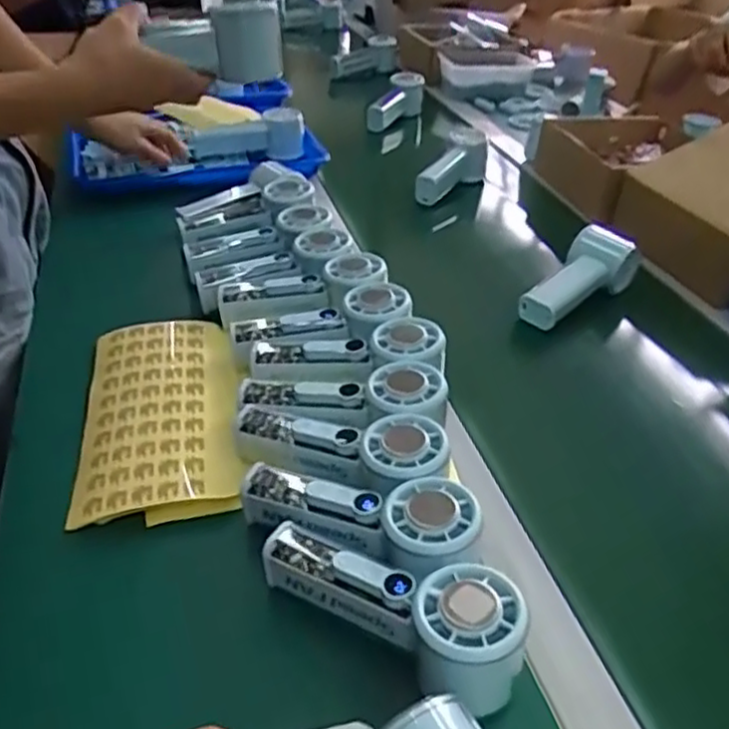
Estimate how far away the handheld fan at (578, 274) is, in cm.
72.3
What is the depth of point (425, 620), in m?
0.362
